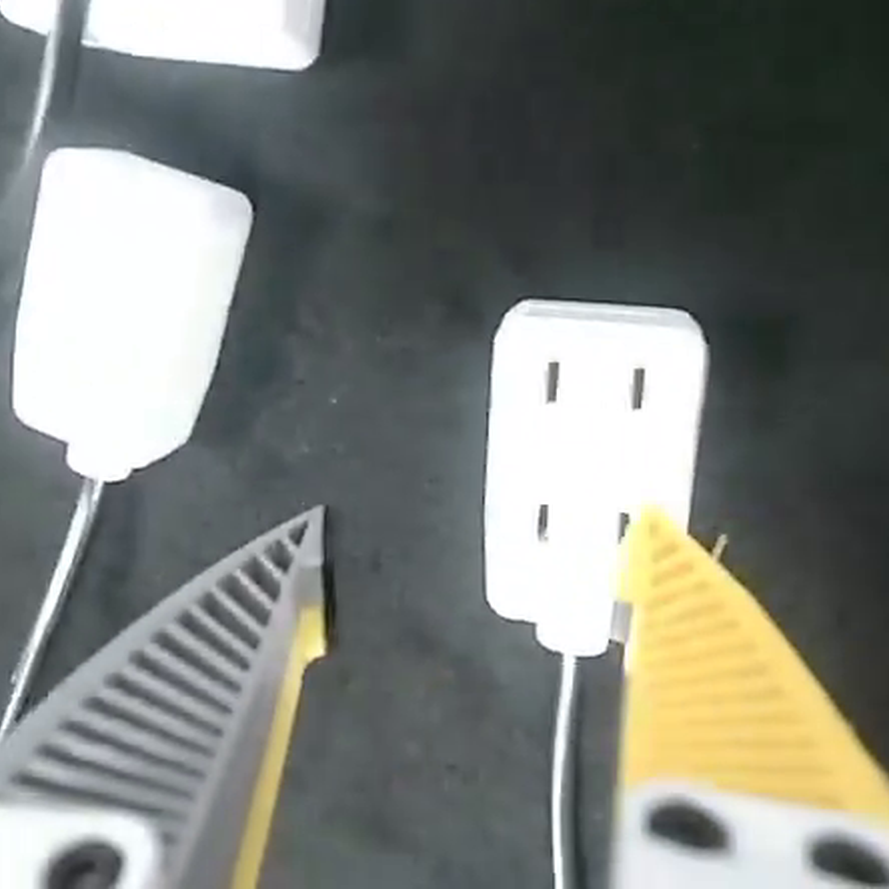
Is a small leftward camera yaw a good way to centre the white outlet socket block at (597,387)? no
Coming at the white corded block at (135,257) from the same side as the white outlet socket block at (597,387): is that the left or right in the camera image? right
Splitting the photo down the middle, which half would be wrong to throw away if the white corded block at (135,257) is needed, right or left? left
